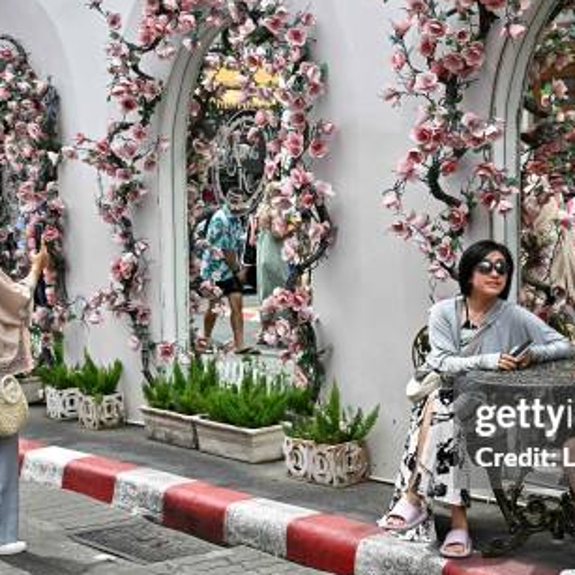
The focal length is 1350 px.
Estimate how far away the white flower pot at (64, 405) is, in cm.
1018.8
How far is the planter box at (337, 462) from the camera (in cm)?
762.5
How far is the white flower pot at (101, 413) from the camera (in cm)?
978.9
